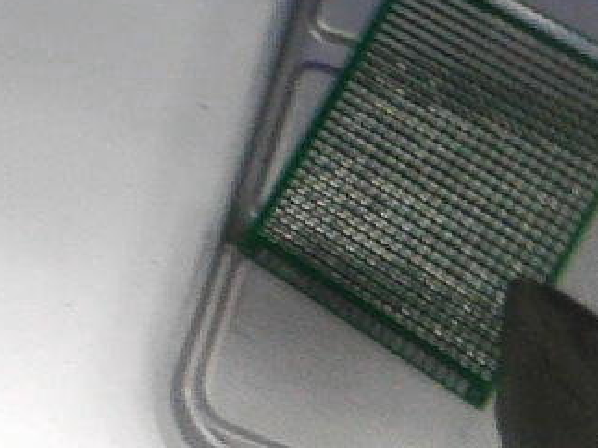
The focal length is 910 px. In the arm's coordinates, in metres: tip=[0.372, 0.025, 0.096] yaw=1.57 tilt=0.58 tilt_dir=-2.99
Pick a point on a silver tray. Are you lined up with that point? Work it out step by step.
Silver tray: pixel (300, 419)
Spot straight below the gripper: (252, 344)
Offset right in the picture ≈ 0.010 m
Offset up in the picture ≈ -0.016 m
Picture right, in the arm's axes = (cos(yaw), sin(yaw)) = (cos(1.57), sin(1.57)) = (0.001, 1.000)
Picture up, in the arm's axes = (-sin(yaw), cos(yaw)) = (-1.000, 0.001)
Move = offset right × picture right + offset up × picture up = 0.010 × (0.001, 1.000) + (-0.016) × (-1.000, 0.001) = (0.016, 0.010) m
New position = tip + move = (0.372, 0.025) + (0.016, 0.010) = (0.388, 0.035) m
Length of the move = √(0.016² + 0.010²) = 0.019 m
Lined up (within 0.02 m)? 0.019 < 0.02, so yes
